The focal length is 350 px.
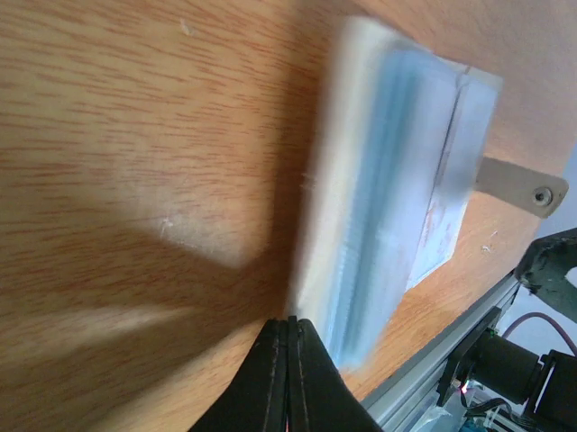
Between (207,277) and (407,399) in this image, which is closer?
(207,277)

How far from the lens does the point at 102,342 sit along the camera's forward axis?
0.069 m

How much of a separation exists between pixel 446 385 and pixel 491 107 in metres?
0.301

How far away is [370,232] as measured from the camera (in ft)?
0.404

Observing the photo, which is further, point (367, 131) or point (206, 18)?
point (367, 131)

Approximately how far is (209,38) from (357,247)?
0.081m

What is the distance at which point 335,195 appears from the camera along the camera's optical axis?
10.3 centimetres

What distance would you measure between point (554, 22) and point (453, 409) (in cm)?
39.4

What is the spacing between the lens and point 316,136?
0.312 ft

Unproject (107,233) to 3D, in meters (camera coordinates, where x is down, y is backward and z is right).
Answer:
(0.004, -0.063, -0.032)

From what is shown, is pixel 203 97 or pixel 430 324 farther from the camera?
pixel 430 324

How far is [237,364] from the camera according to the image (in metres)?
0.105

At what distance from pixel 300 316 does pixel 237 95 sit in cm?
6.9

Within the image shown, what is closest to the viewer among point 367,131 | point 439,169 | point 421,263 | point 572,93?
point 367,131

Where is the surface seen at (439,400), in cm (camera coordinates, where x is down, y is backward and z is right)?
(20.0, -37.3, 16.4)

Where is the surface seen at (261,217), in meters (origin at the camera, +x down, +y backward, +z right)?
(0.001, -0.090, -0.006)

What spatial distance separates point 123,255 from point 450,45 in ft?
0.446

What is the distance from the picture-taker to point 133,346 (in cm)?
7.5

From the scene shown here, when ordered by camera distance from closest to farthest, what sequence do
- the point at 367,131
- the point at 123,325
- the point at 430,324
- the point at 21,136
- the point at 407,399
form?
the point at 21,136, the point at 123,325, the point at 367,131, the point at 430,324, the point at 407,399

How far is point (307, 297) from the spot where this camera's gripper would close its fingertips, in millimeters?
18

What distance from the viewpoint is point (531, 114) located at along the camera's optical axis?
0.889 ft

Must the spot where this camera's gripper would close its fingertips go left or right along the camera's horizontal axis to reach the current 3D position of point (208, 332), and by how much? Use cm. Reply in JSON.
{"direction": "left", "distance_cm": 2.0}

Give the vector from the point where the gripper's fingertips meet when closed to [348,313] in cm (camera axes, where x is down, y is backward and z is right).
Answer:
(0.4, -3.8, 2.3)

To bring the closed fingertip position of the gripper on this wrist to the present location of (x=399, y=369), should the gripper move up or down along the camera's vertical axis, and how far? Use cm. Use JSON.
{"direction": "down", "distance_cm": 8.2}

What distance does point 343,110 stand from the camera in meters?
0.095

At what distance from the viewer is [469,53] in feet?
0.486
